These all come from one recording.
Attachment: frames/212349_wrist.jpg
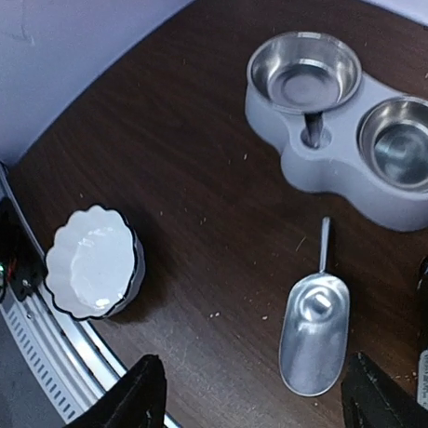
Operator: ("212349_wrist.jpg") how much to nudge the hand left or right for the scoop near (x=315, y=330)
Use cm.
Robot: Right: 5.8 centimeters
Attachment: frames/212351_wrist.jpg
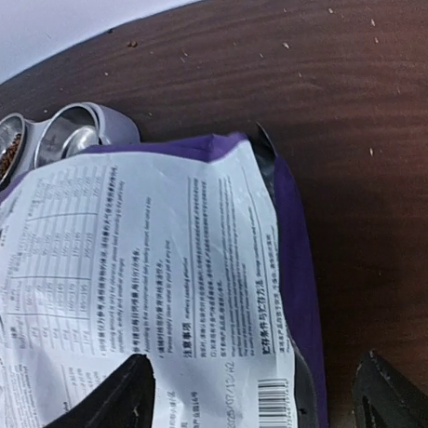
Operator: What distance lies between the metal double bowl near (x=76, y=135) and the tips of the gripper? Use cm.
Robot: ~36.8 centimeters
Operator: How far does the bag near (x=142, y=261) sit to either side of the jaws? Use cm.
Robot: Left: 5.9 centimeters
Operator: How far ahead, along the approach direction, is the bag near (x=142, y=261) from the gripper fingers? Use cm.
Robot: ~7.3 centimeters
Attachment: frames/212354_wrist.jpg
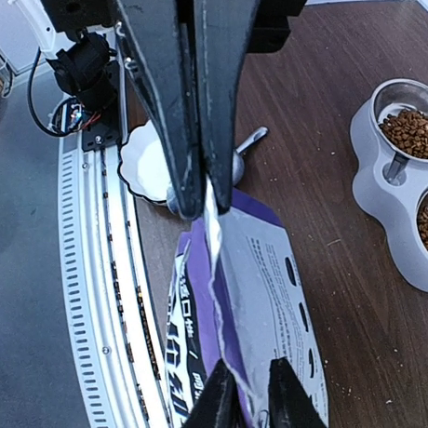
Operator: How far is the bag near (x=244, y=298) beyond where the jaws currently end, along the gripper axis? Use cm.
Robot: ~3.1 centimeters
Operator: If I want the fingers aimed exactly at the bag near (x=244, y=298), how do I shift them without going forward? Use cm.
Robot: Left: 0.3 centimeters, up: 0.6 centimeters
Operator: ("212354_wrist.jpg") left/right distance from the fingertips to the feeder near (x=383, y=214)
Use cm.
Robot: Right: 17.2 centimeters
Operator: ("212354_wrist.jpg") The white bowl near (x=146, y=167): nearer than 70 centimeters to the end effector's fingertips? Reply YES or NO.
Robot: YES
